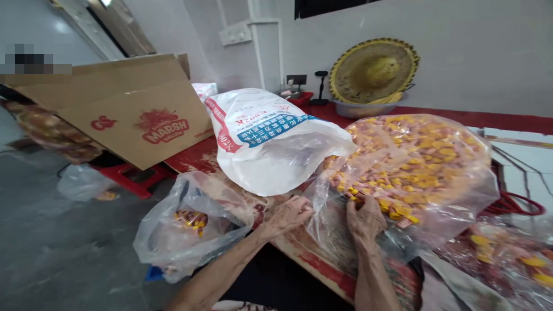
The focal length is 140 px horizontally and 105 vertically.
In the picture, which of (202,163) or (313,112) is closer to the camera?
(202,163)

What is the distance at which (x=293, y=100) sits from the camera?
109.0 centimetres

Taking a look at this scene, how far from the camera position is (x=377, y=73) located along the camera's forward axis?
0.704 m

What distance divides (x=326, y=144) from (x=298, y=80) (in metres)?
0.945

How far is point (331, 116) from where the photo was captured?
1.191m

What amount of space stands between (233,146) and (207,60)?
139.3cm

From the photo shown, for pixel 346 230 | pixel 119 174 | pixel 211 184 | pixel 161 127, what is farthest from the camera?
pixel 119 174

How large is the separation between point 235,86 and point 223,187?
1.297m

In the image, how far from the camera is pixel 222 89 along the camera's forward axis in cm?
144.8

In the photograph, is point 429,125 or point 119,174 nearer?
point 429,125

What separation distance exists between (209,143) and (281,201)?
1.971 feet

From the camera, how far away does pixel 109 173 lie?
3.109 ft

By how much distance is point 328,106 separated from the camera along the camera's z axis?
1.154 m

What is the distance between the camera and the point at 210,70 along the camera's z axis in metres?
1.350

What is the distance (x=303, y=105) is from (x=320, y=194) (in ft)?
3.080

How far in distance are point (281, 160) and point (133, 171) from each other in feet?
4.957

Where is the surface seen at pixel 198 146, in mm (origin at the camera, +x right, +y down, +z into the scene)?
(-443, -67, 767)

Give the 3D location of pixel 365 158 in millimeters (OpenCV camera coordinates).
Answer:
(330, 14, 582)

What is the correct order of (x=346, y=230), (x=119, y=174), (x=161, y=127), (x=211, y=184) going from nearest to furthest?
1. (x=346, y=230)
2. (x=211, y=184)
3. (x=161, y=127)
4. (x=119, y=174)

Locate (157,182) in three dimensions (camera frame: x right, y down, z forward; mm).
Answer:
(-1116, 339, 1222)

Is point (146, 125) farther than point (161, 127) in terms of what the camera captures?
No

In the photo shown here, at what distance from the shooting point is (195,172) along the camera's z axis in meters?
0.554

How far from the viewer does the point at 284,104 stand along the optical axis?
0.688 meters
